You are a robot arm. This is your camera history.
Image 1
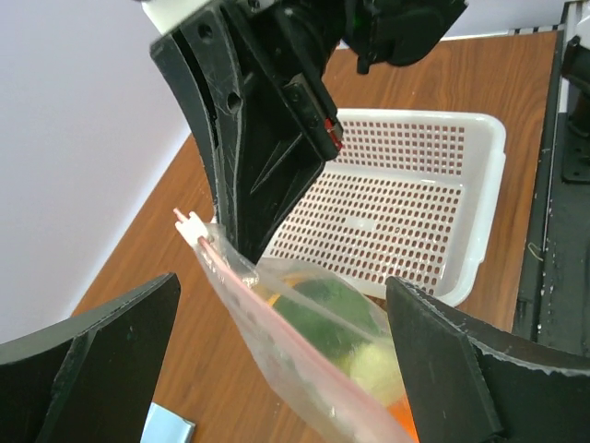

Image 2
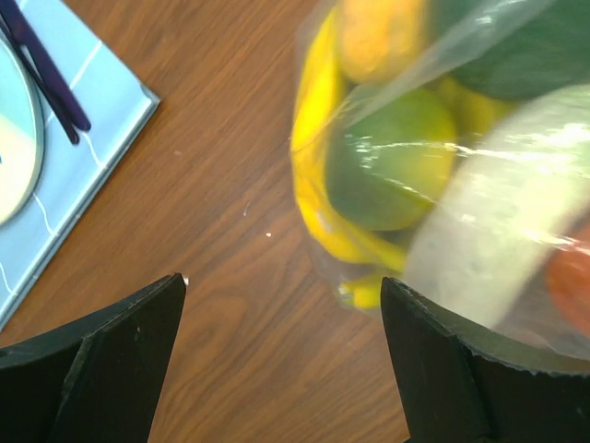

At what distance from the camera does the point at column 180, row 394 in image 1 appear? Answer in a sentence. The point at column 180, row 394 in image 1 is at a depth of 50.8 cm.
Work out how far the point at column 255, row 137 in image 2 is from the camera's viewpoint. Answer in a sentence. From where the picture was taken, the point at column 255, row 137 in image 2 is about 28.4 cm away.
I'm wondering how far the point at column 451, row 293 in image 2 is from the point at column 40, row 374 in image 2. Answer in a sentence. The estimated distance from the point at column 451, row 293 in image 2 to the point at column 40, row 374 in image 2 is 14.9 cm.
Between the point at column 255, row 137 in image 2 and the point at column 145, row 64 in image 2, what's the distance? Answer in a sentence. The distance separating the point at column 255, row 137 in image 2 and the point at column 145, row 64 in image 2 is roughly 11.6 cm.
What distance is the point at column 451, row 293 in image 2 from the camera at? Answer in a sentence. In camera coordinates, the point at column 451, row 293 in image 2 has a depth of 16.0 cm.
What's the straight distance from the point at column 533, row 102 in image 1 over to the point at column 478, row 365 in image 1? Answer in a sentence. The straight-line distance between the point at column 533, row 102 in image 1 and the point at column 478, row 365 in image 1 is 63.0 cm.
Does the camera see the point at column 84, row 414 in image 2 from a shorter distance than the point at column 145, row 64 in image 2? yep
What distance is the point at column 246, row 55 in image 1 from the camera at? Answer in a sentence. The distance between the lens and the point at column 246, row 55 in image 1 is 17.5 cm.
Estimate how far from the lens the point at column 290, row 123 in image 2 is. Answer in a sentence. The point at column 290, row 123 in image 2 sits 27.6 cm from the camera.
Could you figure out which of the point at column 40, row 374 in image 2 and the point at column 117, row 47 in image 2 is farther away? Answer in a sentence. From the camera's viewpoint, the farther of the point at column 40, row 374 in image 2 and the point at column 117, row 47 in image 2 is the point at column 117, row 47 in image 2.
